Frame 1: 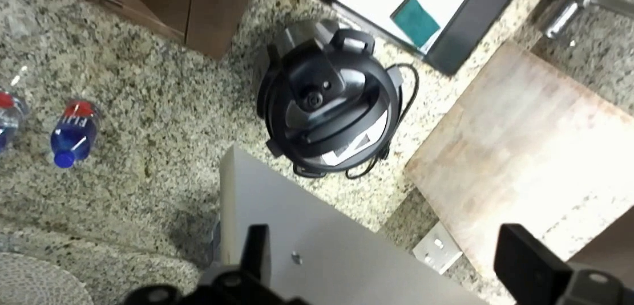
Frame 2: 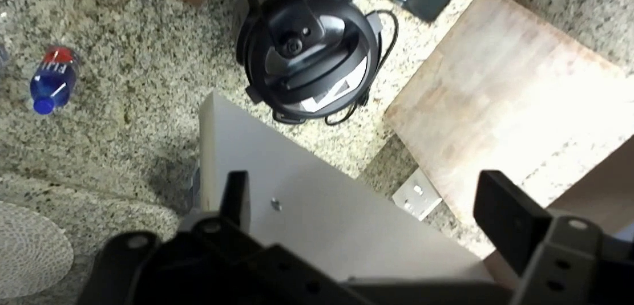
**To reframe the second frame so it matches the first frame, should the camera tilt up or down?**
Up

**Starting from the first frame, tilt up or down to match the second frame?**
Down

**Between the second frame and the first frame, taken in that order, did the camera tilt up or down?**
Up

